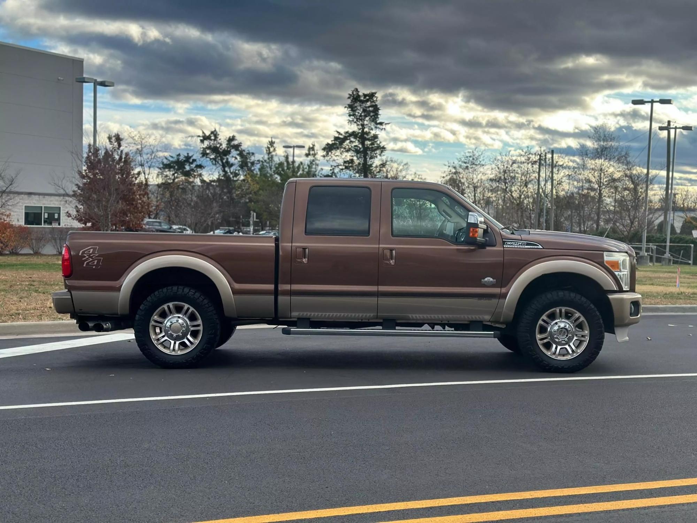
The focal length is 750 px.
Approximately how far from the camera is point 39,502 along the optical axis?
14.3 feet

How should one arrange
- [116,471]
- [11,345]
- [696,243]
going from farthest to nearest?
1. [696,243]
2. [11,345]
3. [116,471]

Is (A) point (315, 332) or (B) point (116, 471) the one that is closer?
(B) point (116, 471)

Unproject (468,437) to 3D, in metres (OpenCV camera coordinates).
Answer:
(0.93, 1.36, 5.83)

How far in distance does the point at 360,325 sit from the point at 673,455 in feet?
13.6

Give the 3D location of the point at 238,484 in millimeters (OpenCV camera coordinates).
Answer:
(-688, 1388, 4695)

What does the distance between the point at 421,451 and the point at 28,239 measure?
110 ft

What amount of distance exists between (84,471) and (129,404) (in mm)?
1942

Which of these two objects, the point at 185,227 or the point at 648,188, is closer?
the point at 648,188

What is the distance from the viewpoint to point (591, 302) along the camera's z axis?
879 centimetres

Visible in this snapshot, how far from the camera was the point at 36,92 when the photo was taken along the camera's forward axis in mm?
49094

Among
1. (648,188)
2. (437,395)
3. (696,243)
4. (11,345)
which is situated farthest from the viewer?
(696,243)

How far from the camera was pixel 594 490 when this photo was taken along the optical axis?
4.64 meters

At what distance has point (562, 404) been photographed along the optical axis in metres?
7.02

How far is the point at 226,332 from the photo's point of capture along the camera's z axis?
973 centimetres

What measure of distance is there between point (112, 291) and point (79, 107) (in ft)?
154

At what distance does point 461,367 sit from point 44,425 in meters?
4.87

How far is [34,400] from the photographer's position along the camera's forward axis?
275 inches

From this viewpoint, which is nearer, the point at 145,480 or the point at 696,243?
the point at 145,480

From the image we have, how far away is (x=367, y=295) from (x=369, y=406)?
1.86 metres

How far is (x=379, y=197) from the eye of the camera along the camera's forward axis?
872 centimetres

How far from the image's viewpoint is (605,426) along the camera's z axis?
20.3 feet

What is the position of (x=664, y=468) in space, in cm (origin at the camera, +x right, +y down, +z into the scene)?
(213, 140, 508)
